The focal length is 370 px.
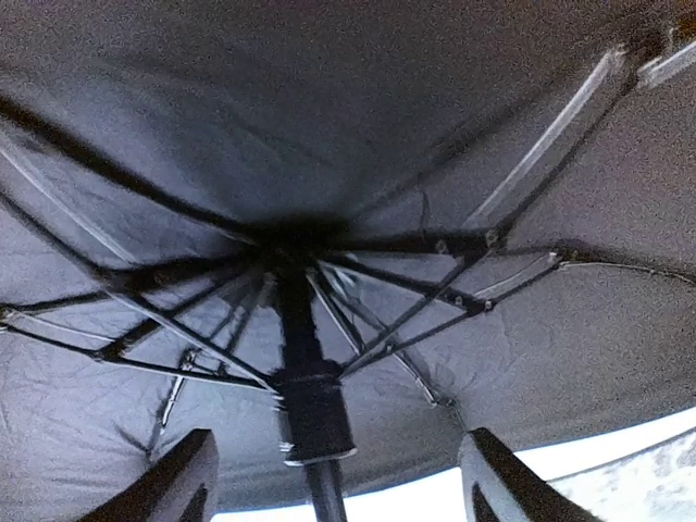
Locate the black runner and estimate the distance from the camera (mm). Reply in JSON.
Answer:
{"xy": [317, 418], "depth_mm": 95}

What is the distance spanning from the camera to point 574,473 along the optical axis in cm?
60.8

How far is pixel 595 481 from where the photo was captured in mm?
526

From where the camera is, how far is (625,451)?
509 millimetres

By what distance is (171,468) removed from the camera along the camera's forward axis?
2.82 inches
